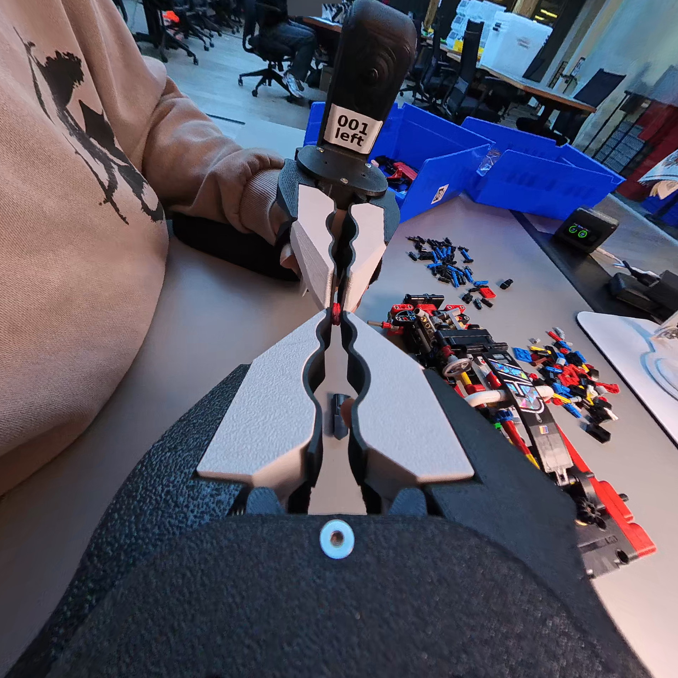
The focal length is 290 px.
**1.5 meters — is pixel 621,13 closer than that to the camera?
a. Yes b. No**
b

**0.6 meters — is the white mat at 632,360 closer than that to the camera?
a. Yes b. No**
a

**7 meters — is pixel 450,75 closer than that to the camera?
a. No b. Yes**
b

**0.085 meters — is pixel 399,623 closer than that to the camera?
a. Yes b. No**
a

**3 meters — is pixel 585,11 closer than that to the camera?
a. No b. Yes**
a

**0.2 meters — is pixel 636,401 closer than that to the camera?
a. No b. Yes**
a

